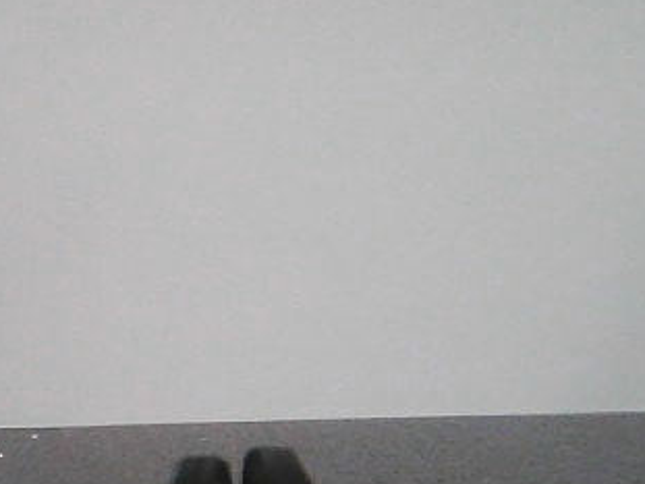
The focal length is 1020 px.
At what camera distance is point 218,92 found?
0.666 meters

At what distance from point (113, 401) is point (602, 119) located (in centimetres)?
37.6

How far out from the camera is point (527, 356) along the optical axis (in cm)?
71.6

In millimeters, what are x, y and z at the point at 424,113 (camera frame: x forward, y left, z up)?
(683, -66, 84)

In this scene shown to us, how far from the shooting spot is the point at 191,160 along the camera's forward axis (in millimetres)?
670

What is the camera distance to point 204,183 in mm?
673

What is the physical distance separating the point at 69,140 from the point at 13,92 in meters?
0.046

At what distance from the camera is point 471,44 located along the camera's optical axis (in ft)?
2.228

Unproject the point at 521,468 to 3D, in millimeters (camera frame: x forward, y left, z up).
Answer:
(599, -113, -130)

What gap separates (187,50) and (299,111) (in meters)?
0.083

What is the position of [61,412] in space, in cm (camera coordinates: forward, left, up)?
(68.2, 17.8, -11.6)

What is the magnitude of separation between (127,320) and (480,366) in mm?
243

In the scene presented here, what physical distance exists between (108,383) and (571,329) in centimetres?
31.7

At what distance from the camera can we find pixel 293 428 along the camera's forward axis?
672 millimetres

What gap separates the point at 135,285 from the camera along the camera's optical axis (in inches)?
26.68

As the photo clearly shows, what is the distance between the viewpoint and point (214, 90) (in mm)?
665

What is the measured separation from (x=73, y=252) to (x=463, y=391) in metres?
0.282

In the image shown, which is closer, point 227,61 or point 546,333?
point 227,61

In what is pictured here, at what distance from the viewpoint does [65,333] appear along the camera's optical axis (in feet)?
2.219
